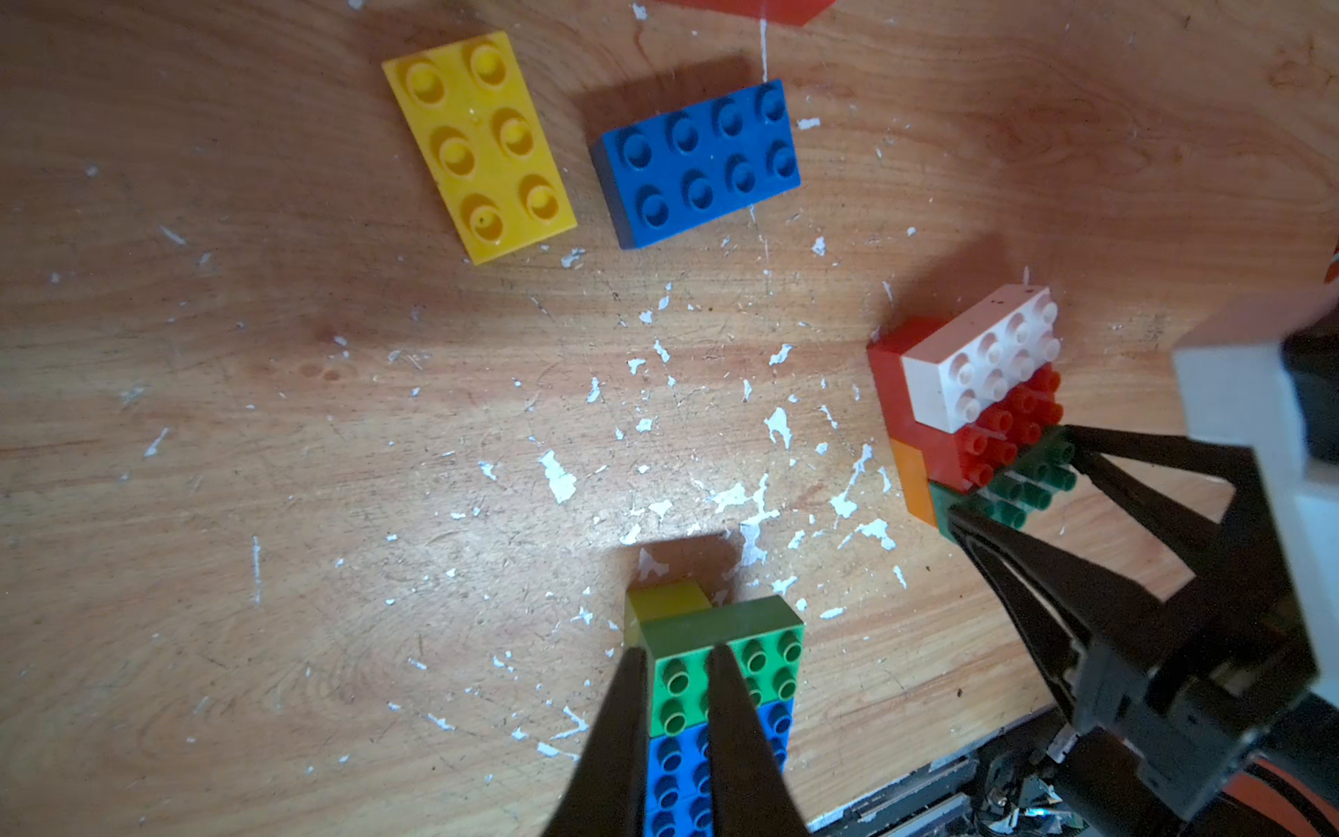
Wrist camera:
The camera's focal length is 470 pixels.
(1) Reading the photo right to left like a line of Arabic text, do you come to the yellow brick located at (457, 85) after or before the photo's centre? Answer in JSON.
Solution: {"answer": "after"}
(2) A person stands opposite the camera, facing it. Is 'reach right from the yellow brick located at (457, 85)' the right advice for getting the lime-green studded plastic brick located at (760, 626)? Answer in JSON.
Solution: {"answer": "no"}
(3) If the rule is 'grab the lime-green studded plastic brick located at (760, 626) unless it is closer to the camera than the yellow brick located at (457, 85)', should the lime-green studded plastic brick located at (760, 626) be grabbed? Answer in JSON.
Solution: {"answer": "yes"}
